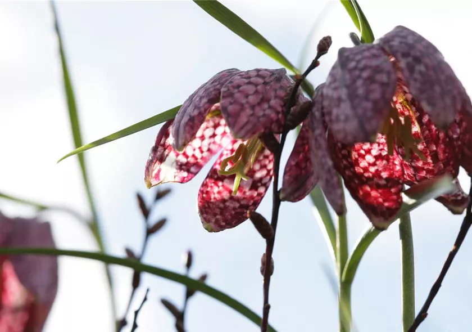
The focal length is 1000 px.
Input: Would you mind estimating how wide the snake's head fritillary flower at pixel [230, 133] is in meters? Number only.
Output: 0.030
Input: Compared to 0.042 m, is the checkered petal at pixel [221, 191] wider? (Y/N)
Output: N
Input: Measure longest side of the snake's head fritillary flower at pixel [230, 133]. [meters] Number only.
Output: 0.043
